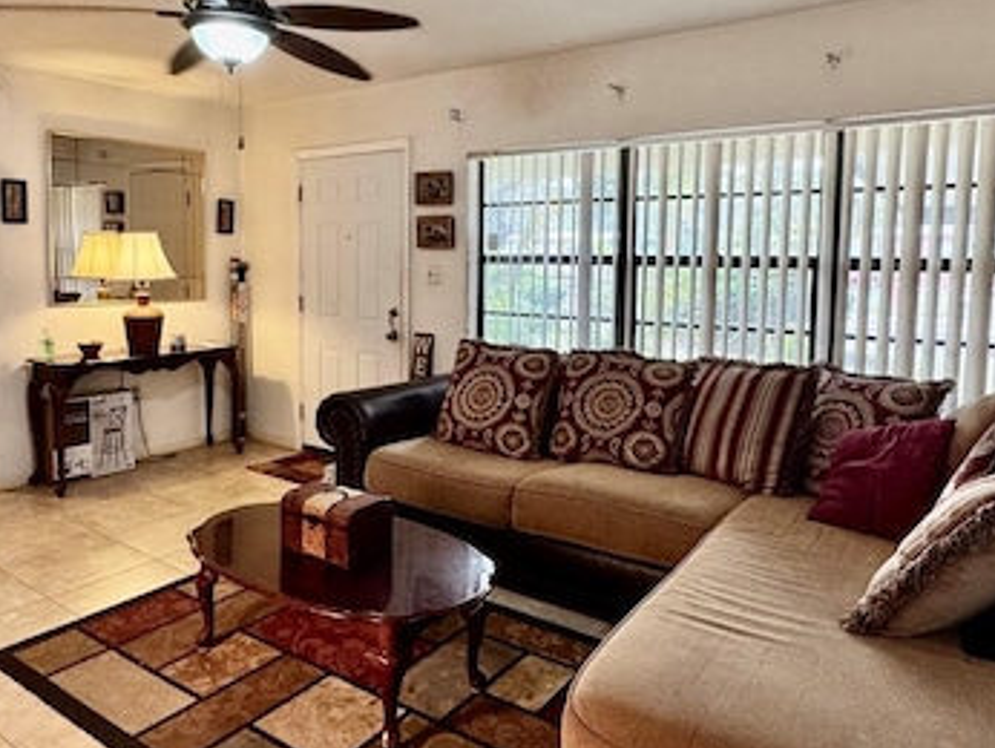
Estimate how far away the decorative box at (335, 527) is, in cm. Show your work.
Endpoints: (281, 527), (391, 527)
Actual size ≈ 34.4 cm
Size in pixels = 391 - 281 = 110 px
Focal length ≈ 760 px
Depth = focal length * actual size / size in pixels = 760 * 34.4 / 110 = 237.7 cm
